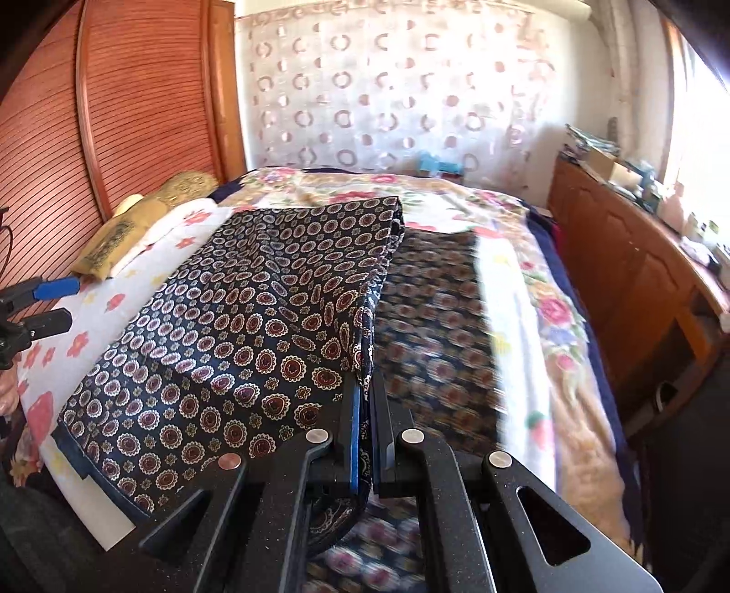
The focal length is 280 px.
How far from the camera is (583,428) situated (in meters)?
0.404

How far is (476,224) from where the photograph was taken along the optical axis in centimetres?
99.9

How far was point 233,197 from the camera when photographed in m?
1.123

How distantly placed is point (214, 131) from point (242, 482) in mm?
1485

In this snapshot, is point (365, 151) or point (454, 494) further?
point (365, 151)

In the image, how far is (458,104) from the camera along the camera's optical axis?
4.693 ft

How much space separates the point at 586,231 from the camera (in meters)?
1.187

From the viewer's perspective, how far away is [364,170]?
1.905 m

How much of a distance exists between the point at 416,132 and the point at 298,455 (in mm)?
2050

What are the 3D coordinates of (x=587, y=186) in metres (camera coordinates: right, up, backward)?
(1.270, 0.707, -1.126)

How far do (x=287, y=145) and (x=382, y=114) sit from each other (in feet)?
2.521

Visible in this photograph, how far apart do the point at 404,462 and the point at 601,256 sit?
61.87 inches

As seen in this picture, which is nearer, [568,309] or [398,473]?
[398,473]

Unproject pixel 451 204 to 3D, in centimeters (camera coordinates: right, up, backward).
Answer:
(38.2, 46.3, -113.3)

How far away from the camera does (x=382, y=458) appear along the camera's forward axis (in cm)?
7.3

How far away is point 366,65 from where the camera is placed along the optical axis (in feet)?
4.479

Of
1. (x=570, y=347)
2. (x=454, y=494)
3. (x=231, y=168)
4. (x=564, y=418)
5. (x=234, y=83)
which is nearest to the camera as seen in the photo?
(x=454, y=494)

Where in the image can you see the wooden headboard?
(137, 106)
